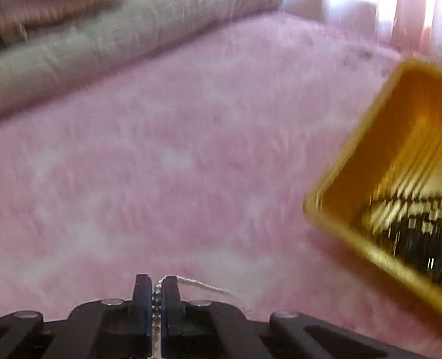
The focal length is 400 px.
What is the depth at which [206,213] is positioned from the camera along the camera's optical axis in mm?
401

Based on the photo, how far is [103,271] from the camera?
0.338m

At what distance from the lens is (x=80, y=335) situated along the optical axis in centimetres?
7.8

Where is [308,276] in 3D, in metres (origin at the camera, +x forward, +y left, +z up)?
(0.338, -0.079, -0.084)

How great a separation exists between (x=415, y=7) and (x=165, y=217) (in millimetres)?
1154

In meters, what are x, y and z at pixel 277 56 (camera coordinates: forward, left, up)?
(0.714, -0.111, 0.229)

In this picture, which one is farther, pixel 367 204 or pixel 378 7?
pixel 378 7

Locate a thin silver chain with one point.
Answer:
[205,286]

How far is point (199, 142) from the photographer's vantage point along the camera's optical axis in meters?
0.503

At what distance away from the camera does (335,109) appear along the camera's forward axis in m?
0.563

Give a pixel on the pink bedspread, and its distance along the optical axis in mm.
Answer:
(63, 181), 436 mm

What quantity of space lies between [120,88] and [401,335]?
1.771 ft

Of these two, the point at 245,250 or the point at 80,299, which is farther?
the point at 245,250

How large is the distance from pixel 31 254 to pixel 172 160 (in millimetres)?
200

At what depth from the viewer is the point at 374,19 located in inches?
49.84

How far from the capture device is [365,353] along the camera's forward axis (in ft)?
0.250

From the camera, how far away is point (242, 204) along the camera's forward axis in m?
0.413

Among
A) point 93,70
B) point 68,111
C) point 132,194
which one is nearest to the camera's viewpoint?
point 132,194

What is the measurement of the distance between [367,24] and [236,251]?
4.102 feet
